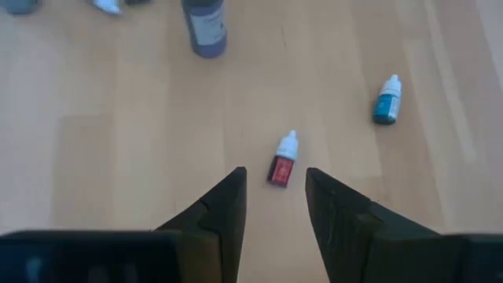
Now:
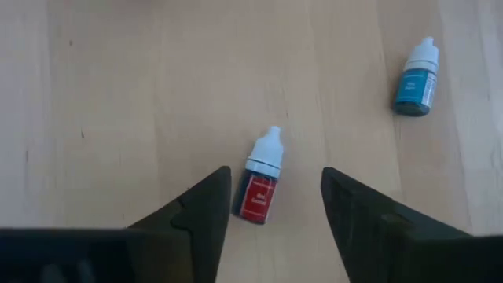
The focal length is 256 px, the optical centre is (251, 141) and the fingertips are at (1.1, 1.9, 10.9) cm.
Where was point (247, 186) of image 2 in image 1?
[276, 164]
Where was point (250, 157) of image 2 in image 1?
[278, 148]
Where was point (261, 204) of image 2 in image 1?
[284, 175]
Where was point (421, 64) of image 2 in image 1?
[388, 91]
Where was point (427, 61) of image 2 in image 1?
[392, 89]
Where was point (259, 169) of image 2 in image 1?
[283, 155]
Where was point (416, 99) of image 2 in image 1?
[385, 113]
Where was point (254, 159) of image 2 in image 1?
[280, 149]
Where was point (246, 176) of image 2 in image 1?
[275, 159]
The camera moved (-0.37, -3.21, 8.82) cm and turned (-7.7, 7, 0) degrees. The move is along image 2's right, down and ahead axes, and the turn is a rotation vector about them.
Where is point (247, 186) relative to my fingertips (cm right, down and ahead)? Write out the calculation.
Match in image 1: (276, 164)
Lens distortion: small
With the camera's turn undone = (276, 164) rotated by (7.7, -7, 0) degrees = (245, 129)
Shift in y = 129 - 186 = -57 px
Pixels from centre = 129 - 141 = -12 px
Depth = (focal length · move down - pixels from centre · move ahead) / shift = (256 · (-3.21) - (-12) · 8.82) / (-57) = (-821.76 - (-105.84)) / (-57) = -715.92 / (-57) = 12.6 cm
Right of the camera = (x - centre x) · depth / focal length = (247 - 251) · 12.6 / 256 = -0.2 cm
Down from the camera = (y - centre y) · depth / focal length = (186 - 141) · 12.6 / 256 = 2.2 cm
From the fingertips = (right, down, depth) - fingertips = (-0.2, 2.2, 12.6) - (1.1, 1.9, 10.9) = (-1.3, 0.3, 1.7) cm
Is that point where the fingertips would close? maybe
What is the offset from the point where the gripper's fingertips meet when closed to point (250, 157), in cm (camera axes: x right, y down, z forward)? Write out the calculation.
Match in image 1: (278, 148)
Lens distortion: small
With the camera's turn undone = (278, 148) rotated by (7.7, -7, 0) degrees = (247, 114)
Shift in y = 114 - 157 = -43 px
Pixels from centre = 114 - 141 = -27 px
Depth = (focal length · move down - pixels from centre · move ahead) / shift = (256 · (-3.21) - (-27) · 8.82) / (-43) = (-821.76 - (-238.14)) / (-43) = -583.62 / (-43) = 13.6 cm
Right of the camera = (x - centre x) · depth / focal length = (250 - 251) · 13.6 / 256 = -0.1 cm
Down from the camera = (y - centre y) · depth / focal length = (157 - 141) · 13.6 / 256 = 0.8 cm
From the fingertips = (right, down, depth) - fingertips = (-0.1, 0.8, 13.6) - (1.1, 1.9, 10.9) = (-1.2, -1.1, 2.7) cm
Is that point where the fingertips would close? no
